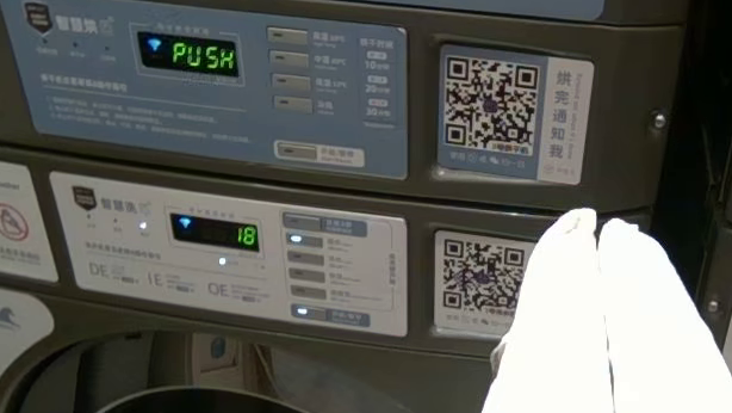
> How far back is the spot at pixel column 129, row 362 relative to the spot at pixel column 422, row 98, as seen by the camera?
Something like 19.7 centimetres.
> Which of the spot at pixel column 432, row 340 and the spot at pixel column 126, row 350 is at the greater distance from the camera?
The spot at pixel column 126, row 350.
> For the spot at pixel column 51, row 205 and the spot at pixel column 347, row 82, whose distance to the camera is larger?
The spot at pixel column 51, row 205 is further.
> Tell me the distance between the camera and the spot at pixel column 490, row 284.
I'd estimate 58.5 centimetres.
